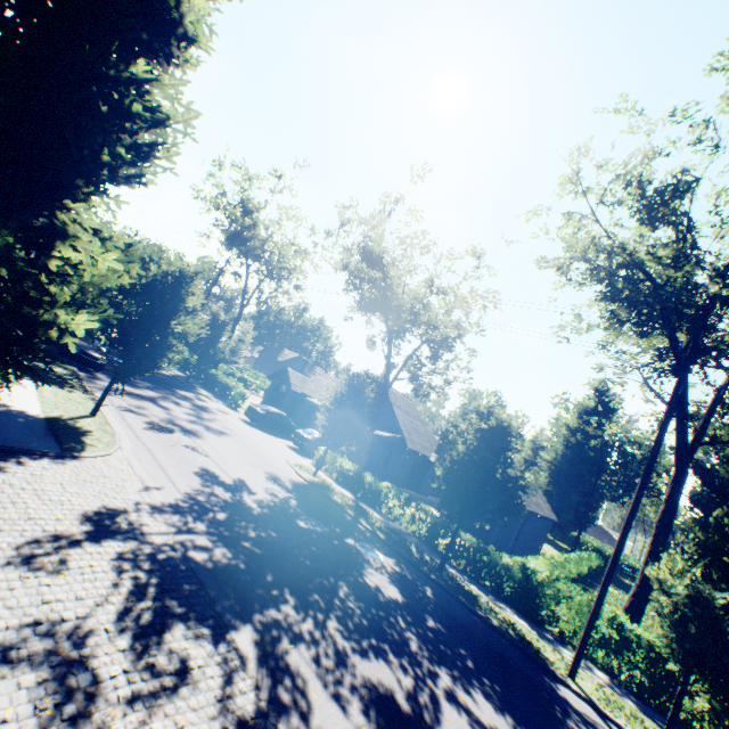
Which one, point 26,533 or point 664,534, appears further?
point 664,534

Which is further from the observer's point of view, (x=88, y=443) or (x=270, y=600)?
(x=88, y=443)

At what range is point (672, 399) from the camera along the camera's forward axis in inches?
458

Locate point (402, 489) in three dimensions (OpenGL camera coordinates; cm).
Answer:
(330, -1079, -3153)

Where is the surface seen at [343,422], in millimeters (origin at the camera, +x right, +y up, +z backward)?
(-1102, -3008, -19062)

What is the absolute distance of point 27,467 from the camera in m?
7.82

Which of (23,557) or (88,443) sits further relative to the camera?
(88,443)

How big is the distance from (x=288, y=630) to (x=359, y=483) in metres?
14.2

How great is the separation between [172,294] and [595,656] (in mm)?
19073

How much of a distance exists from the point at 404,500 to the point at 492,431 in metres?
6.80

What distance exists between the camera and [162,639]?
5223mm

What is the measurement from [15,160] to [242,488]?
10.5 m

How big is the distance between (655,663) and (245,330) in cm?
6621

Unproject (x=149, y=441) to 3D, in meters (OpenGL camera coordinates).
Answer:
(-7.70, -2.76, -13.08)

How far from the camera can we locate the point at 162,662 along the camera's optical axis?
4883 mm

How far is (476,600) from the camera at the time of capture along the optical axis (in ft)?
42.1

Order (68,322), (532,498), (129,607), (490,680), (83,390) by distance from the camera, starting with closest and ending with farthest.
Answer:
(129,607)
(68,322)
(490,680)
(83,390)
(532,498)

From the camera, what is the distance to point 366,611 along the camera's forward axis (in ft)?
29.0

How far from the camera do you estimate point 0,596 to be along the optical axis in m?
4.77

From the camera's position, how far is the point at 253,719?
4.77 m

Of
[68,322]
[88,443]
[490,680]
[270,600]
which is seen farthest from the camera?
[88,443]

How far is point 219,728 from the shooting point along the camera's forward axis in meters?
4.43

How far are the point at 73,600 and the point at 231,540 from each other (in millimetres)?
4038
